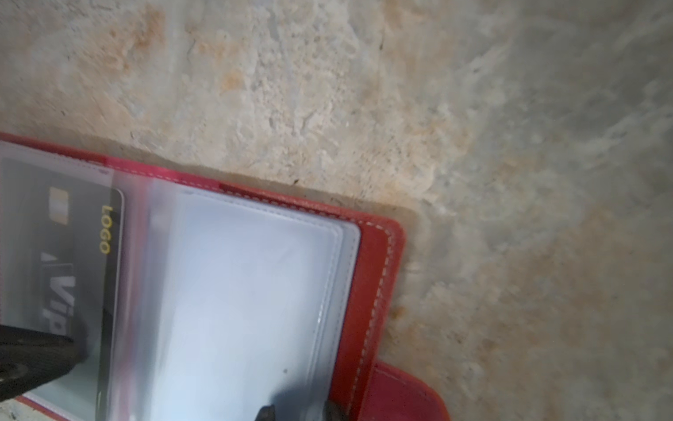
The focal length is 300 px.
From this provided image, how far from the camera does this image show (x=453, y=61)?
0.090 metres

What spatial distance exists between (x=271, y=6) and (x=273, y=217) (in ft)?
0.193

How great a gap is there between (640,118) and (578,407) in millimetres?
71

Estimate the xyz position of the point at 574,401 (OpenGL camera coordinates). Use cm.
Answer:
(6.5, -5.0, -8.5)

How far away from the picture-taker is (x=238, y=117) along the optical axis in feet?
0.318

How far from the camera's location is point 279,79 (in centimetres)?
9.5

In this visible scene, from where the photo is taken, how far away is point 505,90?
0.289 feet

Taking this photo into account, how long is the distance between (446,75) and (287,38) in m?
0.047

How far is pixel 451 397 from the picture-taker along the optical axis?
8.9 cm

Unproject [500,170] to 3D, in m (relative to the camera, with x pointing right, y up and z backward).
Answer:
(0.043, 0.009, -0.088)

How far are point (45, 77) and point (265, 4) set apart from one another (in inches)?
3.48

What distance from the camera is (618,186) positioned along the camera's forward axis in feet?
0.279

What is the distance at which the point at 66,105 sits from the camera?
0.344ft

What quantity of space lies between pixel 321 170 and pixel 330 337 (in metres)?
0.048

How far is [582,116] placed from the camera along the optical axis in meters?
0.086

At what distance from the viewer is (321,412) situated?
90mm

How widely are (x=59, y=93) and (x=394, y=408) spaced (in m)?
0.158

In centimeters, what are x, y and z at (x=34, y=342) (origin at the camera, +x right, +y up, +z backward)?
(-10.6, -4.3, -8.7)
